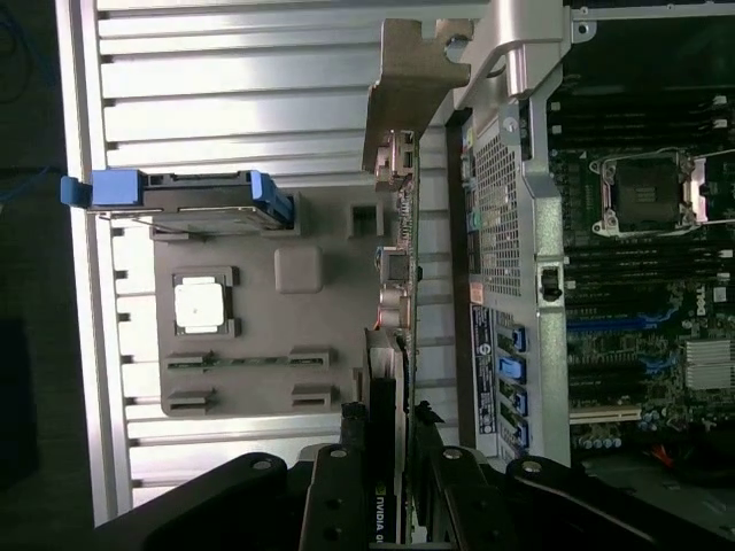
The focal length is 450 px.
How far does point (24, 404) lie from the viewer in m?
1.277

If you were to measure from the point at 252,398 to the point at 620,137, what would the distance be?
1.353 feet

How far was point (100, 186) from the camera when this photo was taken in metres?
0.259

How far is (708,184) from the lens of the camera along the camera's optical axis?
0.406 m

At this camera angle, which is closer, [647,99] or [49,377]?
[647,99]

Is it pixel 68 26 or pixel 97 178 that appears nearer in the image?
pixel 97 178

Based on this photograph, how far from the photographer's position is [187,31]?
41.9cm

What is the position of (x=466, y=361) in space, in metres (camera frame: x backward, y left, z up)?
(-0.413, -0.092, -0.073)

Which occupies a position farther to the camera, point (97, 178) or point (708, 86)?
point (708, 86)

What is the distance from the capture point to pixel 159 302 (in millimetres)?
414

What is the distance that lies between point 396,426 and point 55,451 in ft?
4.996

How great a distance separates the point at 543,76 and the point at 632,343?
0.273 m

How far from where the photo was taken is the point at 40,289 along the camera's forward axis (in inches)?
50.41

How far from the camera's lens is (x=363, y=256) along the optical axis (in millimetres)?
420

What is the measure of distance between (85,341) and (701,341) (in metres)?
0.572

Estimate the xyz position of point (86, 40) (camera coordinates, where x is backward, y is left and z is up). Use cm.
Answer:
(-41.8, 26.2, 22.5)

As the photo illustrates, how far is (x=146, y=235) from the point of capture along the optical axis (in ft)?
1.390
